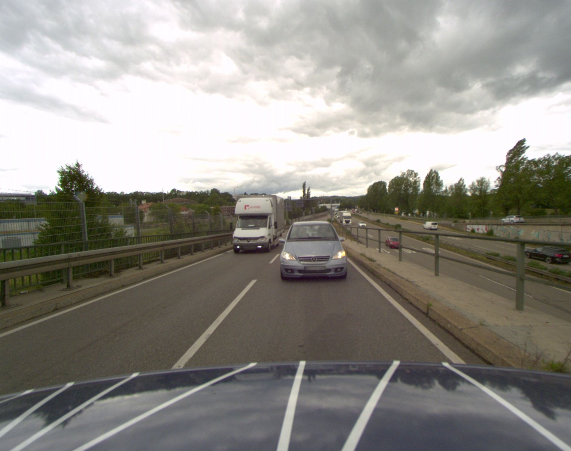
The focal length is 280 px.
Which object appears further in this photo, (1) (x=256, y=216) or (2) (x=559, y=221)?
(2) (x=559, y=221)

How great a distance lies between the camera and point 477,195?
75.5m

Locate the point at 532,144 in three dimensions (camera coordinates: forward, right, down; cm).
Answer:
(6131, 5787, -1885)

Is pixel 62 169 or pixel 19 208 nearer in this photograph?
pixel 19 208

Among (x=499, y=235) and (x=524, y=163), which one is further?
(x=524, y=163)

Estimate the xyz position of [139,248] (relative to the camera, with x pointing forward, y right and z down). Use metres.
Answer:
(10.51, -5.29, 0.83)

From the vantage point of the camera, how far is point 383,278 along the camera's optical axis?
7006mm

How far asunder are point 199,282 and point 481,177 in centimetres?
9039

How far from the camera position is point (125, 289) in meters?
7.45

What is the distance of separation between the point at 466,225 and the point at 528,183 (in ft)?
45.0

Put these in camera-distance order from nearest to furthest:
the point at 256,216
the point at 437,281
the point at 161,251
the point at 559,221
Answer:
the point at 437,281, the point at 161,251, the point at 256,216, the point at 559,221

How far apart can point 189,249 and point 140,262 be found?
5.13 metres

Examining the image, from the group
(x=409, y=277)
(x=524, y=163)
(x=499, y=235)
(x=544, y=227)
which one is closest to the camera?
(x=409, y=277)

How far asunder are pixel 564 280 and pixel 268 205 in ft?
76.3

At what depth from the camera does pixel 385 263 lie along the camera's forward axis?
930 centimetres

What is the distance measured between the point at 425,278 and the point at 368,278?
1601 mm

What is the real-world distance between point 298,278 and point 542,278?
2619cm

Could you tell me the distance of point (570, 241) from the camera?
3422cm

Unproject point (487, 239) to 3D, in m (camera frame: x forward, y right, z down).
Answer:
(46.20, 35.19, 2.45)

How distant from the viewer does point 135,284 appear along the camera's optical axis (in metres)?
7.90

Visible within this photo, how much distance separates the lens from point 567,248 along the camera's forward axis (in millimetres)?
34431

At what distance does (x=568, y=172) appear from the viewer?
4188 cm

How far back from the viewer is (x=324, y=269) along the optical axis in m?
6.98
